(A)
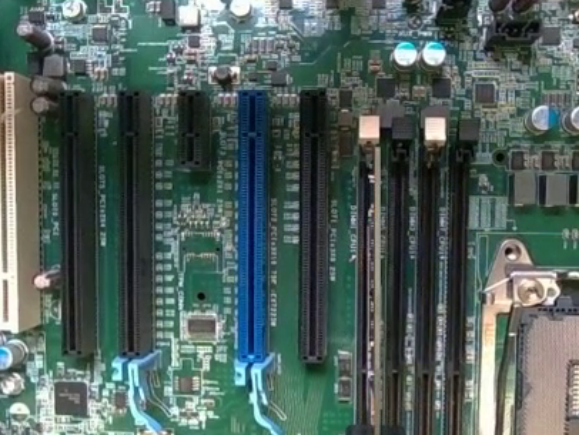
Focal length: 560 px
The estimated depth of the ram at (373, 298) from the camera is 18.9 cm.
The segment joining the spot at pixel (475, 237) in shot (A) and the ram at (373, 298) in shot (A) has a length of 4.1 cm.
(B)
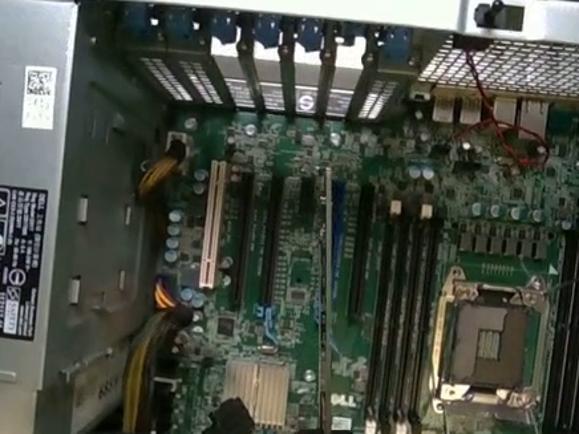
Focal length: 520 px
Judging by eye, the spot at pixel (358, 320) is 36.0 cm from the camera.
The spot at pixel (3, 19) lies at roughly 22.0 cm from the camera.
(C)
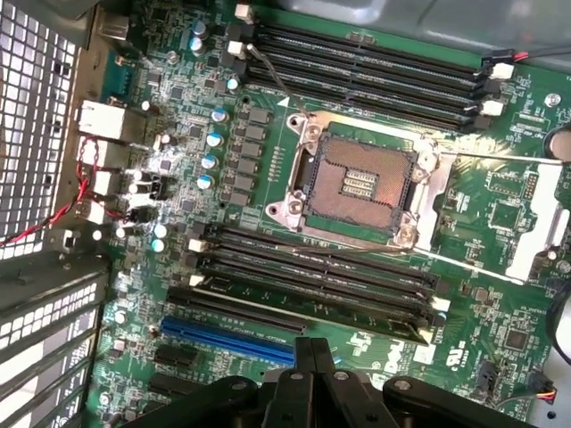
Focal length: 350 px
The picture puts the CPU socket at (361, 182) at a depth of 21.6 cm.
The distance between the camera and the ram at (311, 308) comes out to 20.5 cm.
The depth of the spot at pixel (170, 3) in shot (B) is 21.7 cm.
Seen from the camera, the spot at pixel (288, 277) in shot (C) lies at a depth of 22.0 cm.
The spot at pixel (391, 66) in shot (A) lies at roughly 19.0 cm from the camera.
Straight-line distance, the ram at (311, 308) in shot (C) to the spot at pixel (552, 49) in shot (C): 19.3 cm.
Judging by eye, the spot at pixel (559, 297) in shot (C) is 21.2 cm from the camera.
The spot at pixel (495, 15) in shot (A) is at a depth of 18.5 cm.
